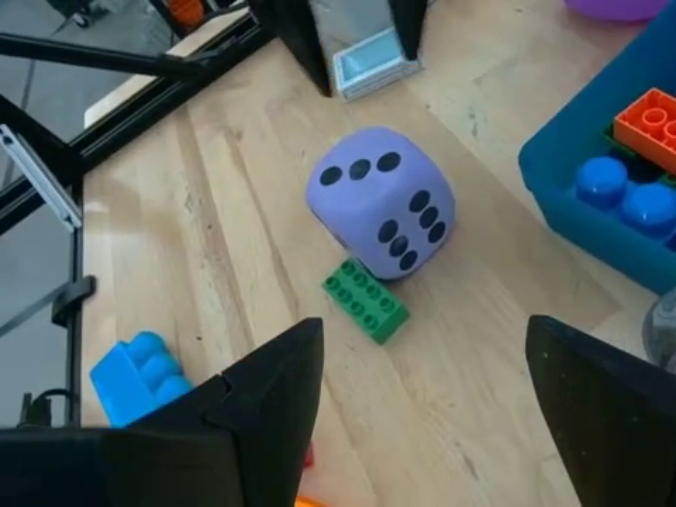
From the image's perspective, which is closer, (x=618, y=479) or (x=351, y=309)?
(x=618, y=479)

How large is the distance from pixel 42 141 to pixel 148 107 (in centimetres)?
14.0

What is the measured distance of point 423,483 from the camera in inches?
10.25

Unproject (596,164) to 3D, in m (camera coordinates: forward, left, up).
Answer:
(0.248, -0.149, 0.052)

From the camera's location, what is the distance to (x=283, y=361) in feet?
0.262

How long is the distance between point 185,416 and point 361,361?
10.51 inches

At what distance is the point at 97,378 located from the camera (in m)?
0.390

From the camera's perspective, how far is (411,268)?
1.071 feet

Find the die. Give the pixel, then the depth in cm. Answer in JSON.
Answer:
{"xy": [380, 204], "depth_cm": 28.5}

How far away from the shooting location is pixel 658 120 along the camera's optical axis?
264mm

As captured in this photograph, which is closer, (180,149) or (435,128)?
(435,128)

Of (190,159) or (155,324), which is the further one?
(190,159)

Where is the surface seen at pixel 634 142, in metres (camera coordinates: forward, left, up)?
(0.268, -0.186, 0.070)

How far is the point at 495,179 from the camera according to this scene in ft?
1.130

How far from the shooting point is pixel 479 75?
41.1cm

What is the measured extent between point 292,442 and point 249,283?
339mm

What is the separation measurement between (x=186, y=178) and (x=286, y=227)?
0.191m

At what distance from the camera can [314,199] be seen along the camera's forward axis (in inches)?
12.32
